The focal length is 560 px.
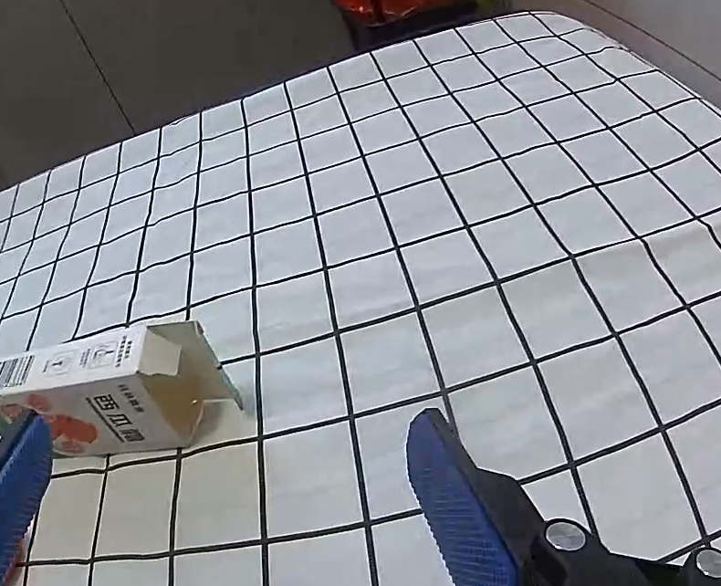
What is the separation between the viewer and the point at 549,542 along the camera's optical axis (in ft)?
0.250

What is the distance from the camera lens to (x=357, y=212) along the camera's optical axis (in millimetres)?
322

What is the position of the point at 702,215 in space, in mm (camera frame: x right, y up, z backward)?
(182, 38, -252)

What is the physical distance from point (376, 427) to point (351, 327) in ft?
0.185

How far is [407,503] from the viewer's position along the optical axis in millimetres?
198

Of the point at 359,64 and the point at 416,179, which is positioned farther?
the point at 359,64

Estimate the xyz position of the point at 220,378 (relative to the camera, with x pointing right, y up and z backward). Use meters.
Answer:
(-0.056, -0.035, -0.220)

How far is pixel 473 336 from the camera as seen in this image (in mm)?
243

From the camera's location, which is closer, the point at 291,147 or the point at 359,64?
the point at 291,147

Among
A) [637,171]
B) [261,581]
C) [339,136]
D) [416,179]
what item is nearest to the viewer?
[261,581]

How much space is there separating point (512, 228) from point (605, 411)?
0.371ft

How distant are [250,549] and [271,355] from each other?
0.313 ft

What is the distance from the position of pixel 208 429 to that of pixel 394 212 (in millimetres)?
157

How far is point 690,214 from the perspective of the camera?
0.256 meters

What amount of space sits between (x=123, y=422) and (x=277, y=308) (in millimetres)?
98

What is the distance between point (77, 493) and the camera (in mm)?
226

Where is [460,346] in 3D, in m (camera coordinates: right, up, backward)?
(0.044, -0.023, -0.241)

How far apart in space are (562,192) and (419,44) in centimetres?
22.8

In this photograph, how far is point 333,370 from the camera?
0.248 metres

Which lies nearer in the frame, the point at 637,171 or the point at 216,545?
the point at 216,545

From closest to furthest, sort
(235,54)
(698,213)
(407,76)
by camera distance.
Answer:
(698,213), (407,76), (235,54)

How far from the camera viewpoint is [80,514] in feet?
0.713

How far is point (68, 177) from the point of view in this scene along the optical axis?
0.450 meters
